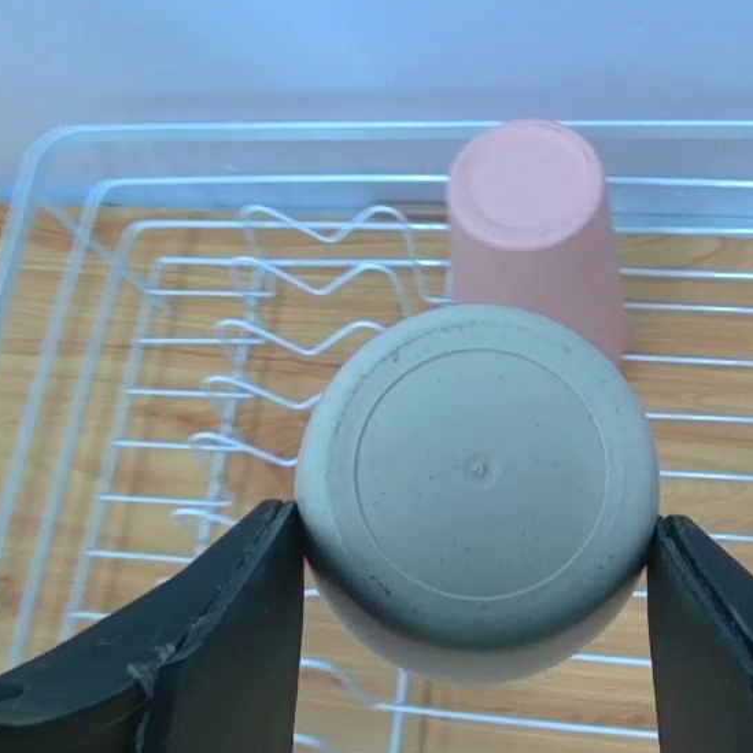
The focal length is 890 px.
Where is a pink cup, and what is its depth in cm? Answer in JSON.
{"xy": [528, 206], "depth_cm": 33.3}
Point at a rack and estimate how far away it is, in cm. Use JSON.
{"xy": [248, 233], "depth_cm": 51.6}
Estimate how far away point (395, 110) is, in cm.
45.9
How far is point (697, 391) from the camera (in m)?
0.46
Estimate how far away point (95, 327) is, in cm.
51.1
